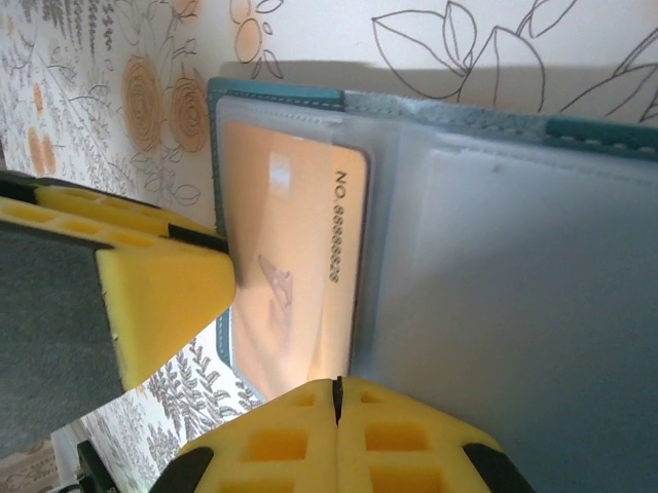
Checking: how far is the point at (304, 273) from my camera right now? Approximately 9.6 centimeters.
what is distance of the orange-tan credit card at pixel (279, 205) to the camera I'd say 9.8 centimeters.
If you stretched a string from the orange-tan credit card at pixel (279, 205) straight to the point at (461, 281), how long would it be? Around 4.8 centimeters, point to point.
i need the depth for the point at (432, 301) It's roughly 7.4 centimeters from the lens.
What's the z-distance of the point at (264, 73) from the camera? Depth: 11.2 centimeters.
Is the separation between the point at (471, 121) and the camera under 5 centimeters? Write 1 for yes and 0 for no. 0
